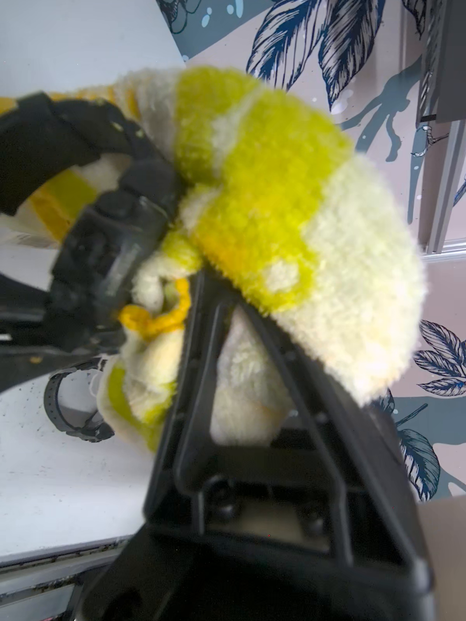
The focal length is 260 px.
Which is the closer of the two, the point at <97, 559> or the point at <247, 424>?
point at <247, 424>
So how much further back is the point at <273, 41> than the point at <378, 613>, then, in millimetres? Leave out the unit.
437
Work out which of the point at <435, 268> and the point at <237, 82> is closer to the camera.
point at <237, 82>
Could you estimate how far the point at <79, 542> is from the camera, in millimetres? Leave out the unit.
264
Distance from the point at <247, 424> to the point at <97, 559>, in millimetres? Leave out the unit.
347
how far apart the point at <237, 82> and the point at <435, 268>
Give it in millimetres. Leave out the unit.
844
